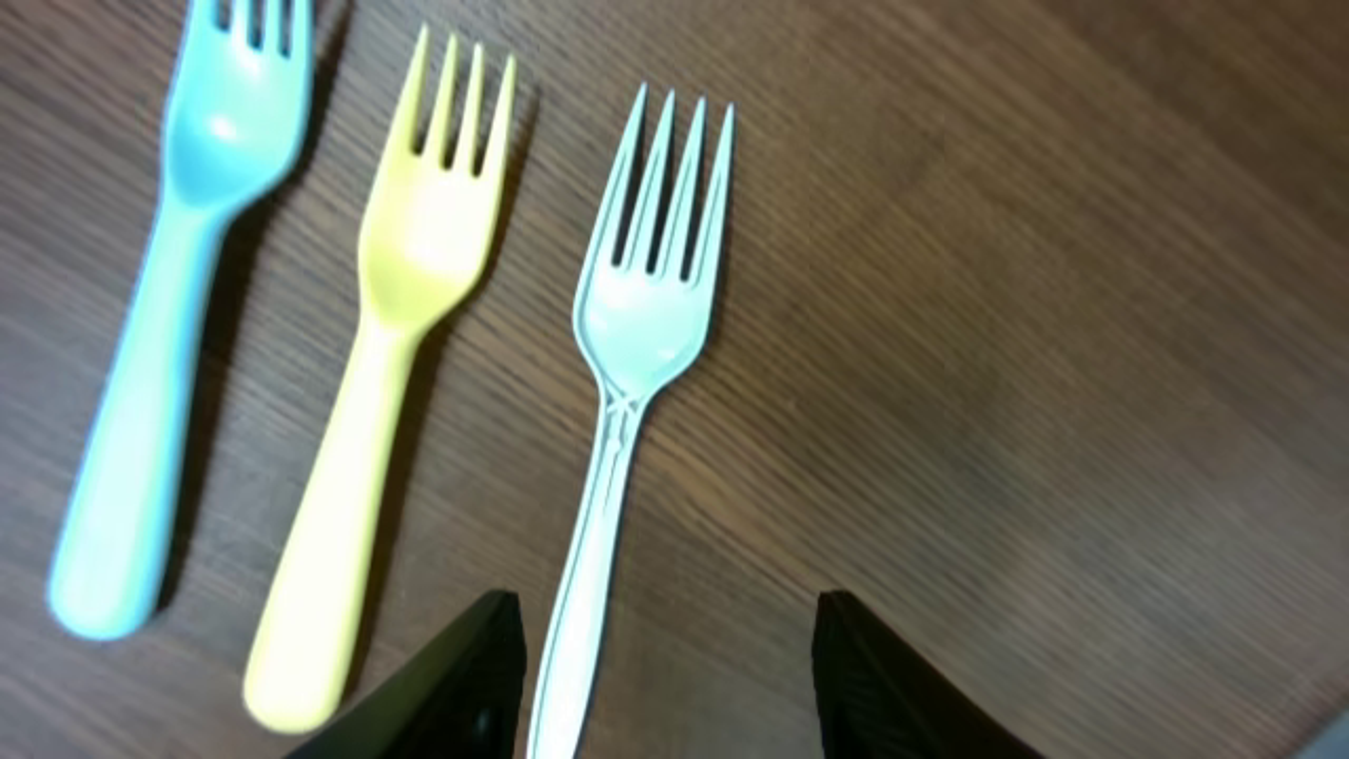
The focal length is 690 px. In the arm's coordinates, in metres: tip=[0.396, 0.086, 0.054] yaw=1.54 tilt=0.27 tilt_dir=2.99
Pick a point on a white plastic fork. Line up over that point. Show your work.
White plastic fork: at (643, 304)
Going straight down, the gripper lands at: (663, 473)
Gap right in the image ≈ -0.004 m
Gap up in the image ≈ 0.040 m
Image right, in the arm's axes = (cos(yaw), sin(yaw)) = (cos(1.54), sin(1.54)) = (0.031, 1.000)
Image up, in the arm's axes = (-sin(yaw), cos(yaw)) = (-1.000, 0.031)
Move = gap right · image right + gap up · image up = -0.004 · (0.031, 1.000) + 0.040 · (-1.000, 0.031) = (-0.040, -0.003) m
New position = tip + move = (0.396, 0.086) + (-0.040, -0.003) = (0.356, 0.083) m
Distance to move = √((-0.040)² + (-0.003)²) = 0.040 m
Already lined up (within 0.02 m)? 0.040 ≥ 0.02, so no
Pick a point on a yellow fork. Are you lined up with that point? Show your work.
Yellow fork: at (428, 222)
Going straight down, the gripper lands at: (663, 473)
Gap right in the image ≈ -0.050 m
Gap up in the image ≈ 0.056 m
Image right, in the arm's axes = (cos(yaw), sin(yaw)) = (cos(1.54), sin(1.54)) = (0.031, 1.000)
Image up, in the arm's axes = (-sin(yaw), cos(yaw)) = (-1.000, 0.031)
Move = gap right · image right + gap up · image up = -0.050 · (0.031, 1.000) + 0.056 · (-1.000, 0.031) = (-0.058, -0.048) m
New position = tip + move = (0.396, 0.086) + (-0.058, -0.048) = (0.338, 0.038) m
Distance to move = √((-0.058)² + (-0.048)²) = 0.075 m
Lined up (within 0.02 m)? 0.075 ≥ 0.02, so no
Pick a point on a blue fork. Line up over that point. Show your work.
Blue fork: at (237, 108)
Going straight down, the gripper lands at: (663, 473)
Gap right in the image ≈ -0.085 m
Gap up in the image ≈ 0.078 m
Image right, in the arm's axes = (cos(yaw), sin(yaw)) = (cos(1.54), sin(1.54)) = (0.031, 1.000)
Image up, in the arm's axes = (-sin(yaw), cos(yaw)) = (-1.000, 0.031)
Move = gap right · image right + gap up · image up = -0.085 · (0.031, 1.000) + 0.078 · (-1.000, 0.031) = (-0.081, -0.083) m
New position = tip + move = (0.396, 0.086) + (-0.081, -0.083) = (0.315, 0.003) m
Distance to move = √((-0.081)² + (-0.083)²) = 0.116 m
Already lined up (within 0.02 m)? 0.116 ≥ 0.02, so no
